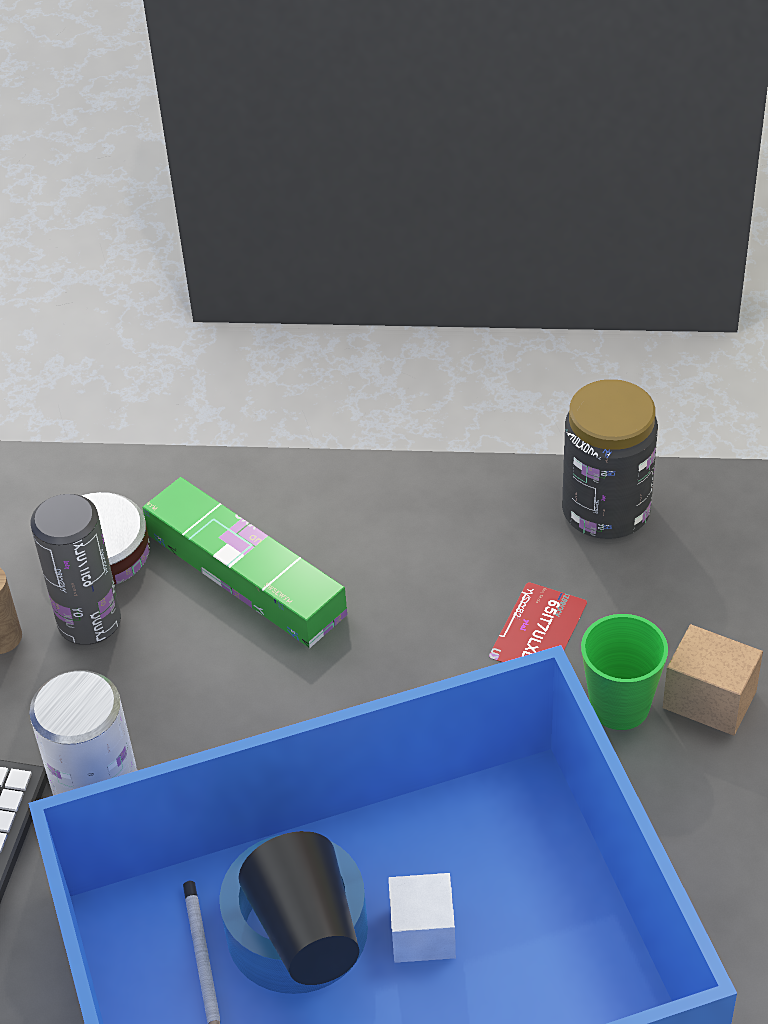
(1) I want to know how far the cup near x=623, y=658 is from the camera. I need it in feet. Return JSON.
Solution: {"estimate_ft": 5.1}
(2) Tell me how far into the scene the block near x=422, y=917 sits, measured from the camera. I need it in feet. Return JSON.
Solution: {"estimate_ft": 4.6}
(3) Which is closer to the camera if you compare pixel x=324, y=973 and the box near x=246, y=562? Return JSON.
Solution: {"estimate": "pixel x=324, y=973"}
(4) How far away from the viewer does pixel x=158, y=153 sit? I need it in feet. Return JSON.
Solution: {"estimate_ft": 11.5}
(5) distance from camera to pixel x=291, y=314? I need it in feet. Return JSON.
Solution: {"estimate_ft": 10.4}
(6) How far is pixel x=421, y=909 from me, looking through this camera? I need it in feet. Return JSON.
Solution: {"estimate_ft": 4.6}
